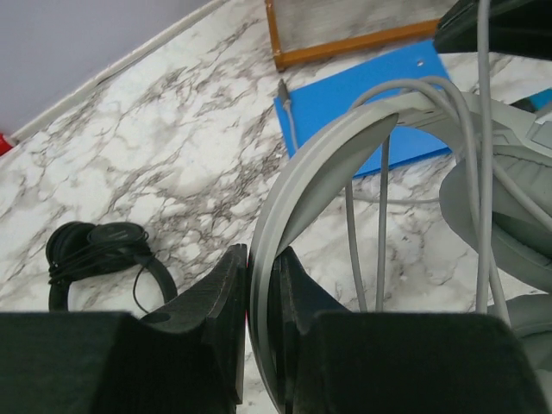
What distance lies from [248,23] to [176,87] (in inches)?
6.35

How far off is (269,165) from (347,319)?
435 mm

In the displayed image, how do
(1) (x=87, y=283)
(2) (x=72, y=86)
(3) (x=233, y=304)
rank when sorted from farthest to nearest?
1. (2) (x=72, y=86)
2. (1) (x=87, y=283)
3. (3) (x=233, y=304)

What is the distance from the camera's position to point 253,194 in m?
0.452

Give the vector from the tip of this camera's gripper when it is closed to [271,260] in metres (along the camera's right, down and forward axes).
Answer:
(0.004, -0.001, -0.029)

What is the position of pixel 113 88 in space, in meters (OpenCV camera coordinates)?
(-0.277, -0.206, 0.561)

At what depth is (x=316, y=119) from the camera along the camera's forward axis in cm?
46.4

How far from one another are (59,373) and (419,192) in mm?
430

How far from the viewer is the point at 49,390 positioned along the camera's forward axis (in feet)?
0.095

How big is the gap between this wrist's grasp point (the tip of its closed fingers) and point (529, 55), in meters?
0.171

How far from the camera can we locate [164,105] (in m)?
0.529

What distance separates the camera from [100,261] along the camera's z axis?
15.45 inches

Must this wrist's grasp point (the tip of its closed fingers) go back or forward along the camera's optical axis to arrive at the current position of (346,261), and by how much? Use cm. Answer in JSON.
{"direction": "forward", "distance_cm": 25.2}

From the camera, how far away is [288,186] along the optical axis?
0.406 feet

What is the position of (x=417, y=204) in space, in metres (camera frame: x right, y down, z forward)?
(0.168, -0.008, 0.409)

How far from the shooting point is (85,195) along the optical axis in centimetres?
49.9

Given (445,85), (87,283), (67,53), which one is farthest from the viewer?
(67,53)

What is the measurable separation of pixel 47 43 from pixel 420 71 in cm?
54.2

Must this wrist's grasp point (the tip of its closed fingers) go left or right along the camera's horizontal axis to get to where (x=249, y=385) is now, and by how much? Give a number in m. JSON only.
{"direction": "left", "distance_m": 0.026}

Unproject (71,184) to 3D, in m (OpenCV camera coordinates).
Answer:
(-0.317, -0.041, 0.512)

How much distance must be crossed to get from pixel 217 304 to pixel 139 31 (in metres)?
0.624

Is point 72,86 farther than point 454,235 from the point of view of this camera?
Yes

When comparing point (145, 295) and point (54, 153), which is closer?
point (145, 295)

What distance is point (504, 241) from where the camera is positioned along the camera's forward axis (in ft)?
0.576

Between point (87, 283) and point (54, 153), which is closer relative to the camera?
point (87, 283)

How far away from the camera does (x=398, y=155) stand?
16.44 inches

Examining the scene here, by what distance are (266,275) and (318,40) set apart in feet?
1.612
